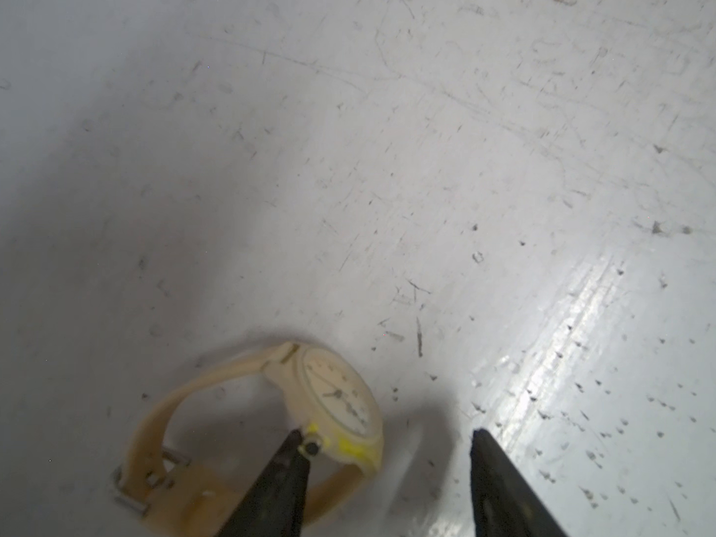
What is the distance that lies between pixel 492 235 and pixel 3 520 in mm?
182

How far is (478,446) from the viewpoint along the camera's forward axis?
88 mm

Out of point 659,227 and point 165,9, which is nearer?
point 659,227

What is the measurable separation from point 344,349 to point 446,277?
0.133ft

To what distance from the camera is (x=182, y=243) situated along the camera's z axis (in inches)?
4.66

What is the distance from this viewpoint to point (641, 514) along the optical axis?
10.0 cm

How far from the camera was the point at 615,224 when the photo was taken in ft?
0.339

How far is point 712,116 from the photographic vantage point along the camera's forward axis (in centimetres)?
10.1

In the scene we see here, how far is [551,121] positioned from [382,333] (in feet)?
0.291

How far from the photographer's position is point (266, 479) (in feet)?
0.259

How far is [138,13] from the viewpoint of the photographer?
0.403 ft

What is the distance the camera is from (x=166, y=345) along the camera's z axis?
11.8 centimetres

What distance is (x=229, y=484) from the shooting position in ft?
0.371

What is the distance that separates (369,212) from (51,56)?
0.125 metres

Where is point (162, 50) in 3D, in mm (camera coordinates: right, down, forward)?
(-68, -73, 122)

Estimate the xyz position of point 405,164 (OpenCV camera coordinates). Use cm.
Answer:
(1.7, -3.3, 11.1)

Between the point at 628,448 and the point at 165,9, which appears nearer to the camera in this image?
the point at 628,448

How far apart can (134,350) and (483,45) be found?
0.503 ft

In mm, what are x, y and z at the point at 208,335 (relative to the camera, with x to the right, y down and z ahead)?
(-49, 21, 116)

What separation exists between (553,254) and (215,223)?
11.4 centimetres
